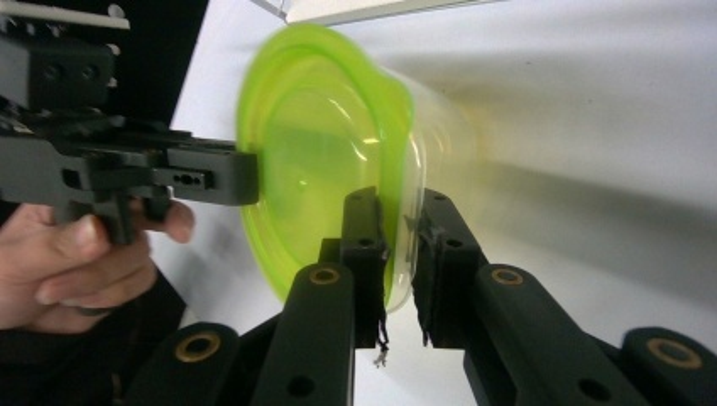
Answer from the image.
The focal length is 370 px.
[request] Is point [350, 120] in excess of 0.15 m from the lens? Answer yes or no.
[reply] no
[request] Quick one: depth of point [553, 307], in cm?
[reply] Estimated at 6.2 cm.
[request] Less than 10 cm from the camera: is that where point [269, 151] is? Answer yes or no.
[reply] no
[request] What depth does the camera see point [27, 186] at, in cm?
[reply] Looks like 16.4 cm.
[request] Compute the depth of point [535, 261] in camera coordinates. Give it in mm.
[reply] Point [535, 261] sits about 136 mm away.
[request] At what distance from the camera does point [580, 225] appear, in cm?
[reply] Approximately 12.7 cm.
